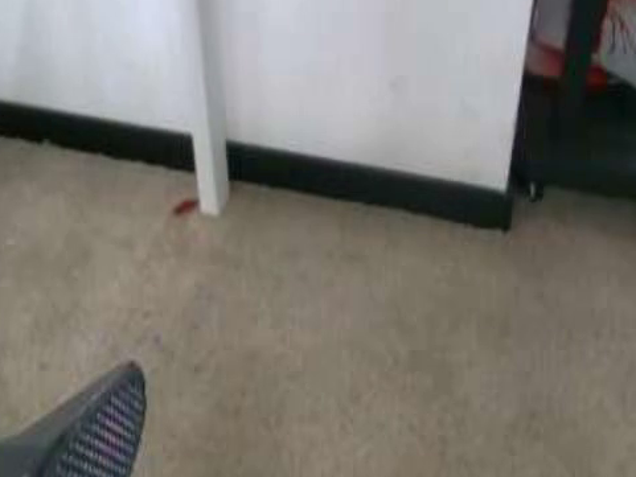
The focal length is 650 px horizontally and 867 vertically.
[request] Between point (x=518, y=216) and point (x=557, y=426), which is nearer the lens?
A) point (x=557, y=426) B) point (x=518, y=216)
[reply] A
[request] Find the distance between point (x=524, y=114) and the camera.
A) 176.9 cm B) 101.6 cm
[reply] B
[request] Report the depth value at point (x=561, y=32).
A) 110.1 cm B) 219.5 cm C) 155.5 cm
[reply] A
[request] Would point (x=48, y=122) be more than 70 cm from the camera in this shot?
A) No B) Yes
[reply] B
